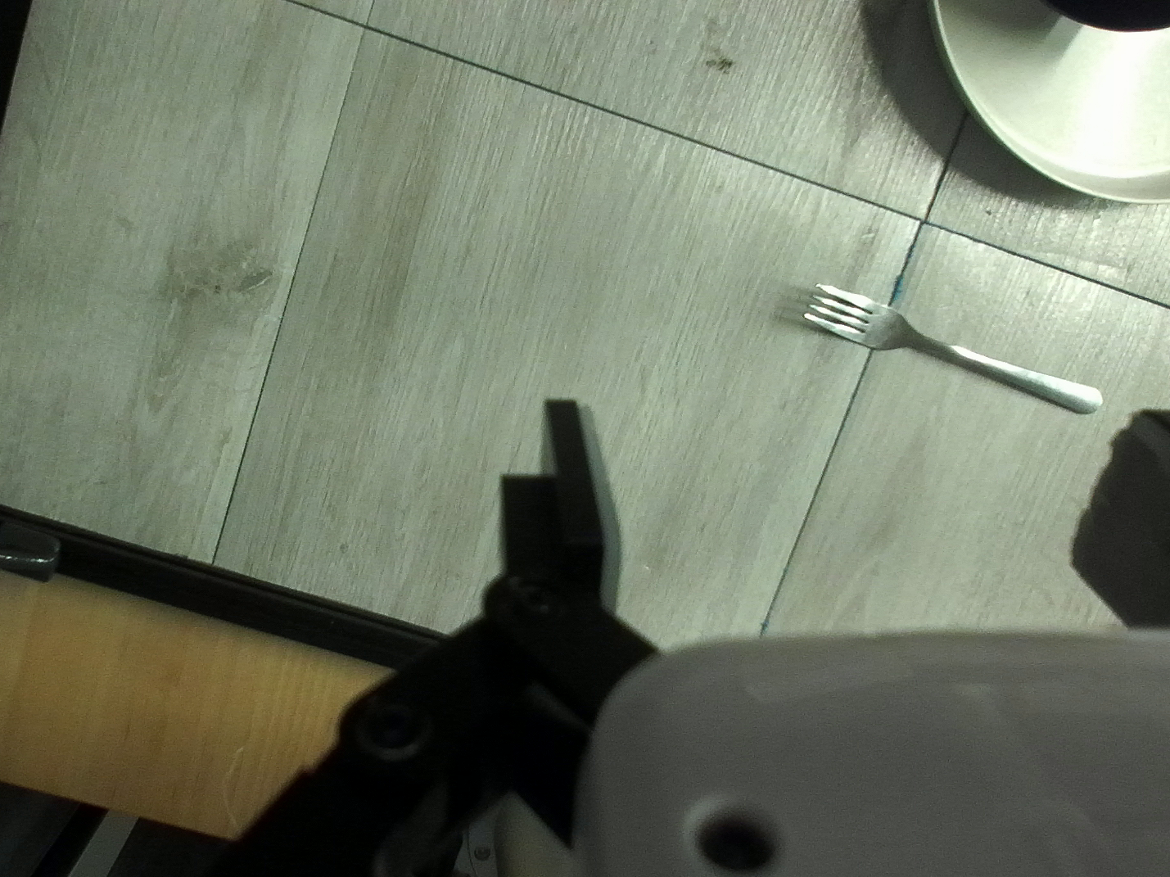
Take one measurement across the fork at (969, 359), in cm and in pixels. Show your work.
Actual span: about 17.2 cm
Edge pixels: (814, 303), (1098, 407)
Span in pixels = sqrt((1098 - 814)^2 + (407 - 303)^2) = 302 px
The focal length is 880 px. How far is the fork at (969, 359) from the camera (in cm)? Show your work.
Distance from the camera = focal length * actual span / span in pixels = 880 * 17.2 / 302 = 50.1 cm
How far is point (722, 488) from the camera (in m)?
0.487
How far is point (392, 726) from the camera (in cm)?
9.5
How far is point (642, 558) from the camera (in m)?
0.493
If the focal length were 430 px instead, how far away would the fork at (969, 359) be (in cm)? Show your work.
Distance from the camera = focal length * actual span / span in pixels = 430 * 17.2 / 302 = 24.5 cm
